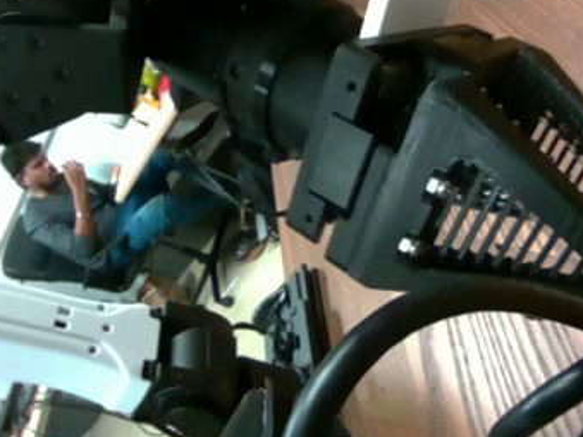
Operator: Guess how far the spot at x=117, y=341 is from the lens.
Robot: 371 millimeters or so.
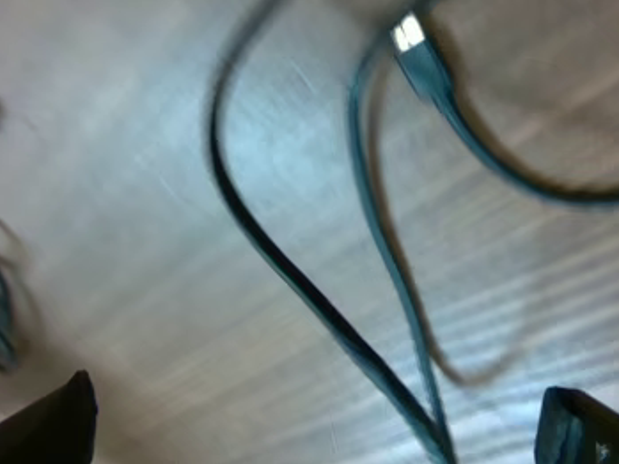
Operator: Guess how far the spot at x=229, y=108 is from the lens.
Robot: 258 millimeters or so.
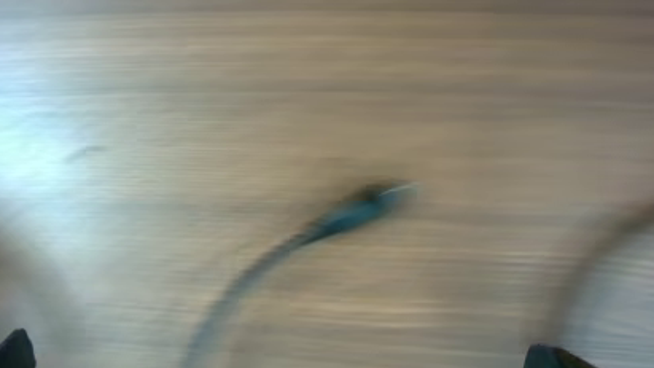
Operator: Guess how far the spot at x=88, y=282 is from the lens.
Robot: 253 millimeters or so.
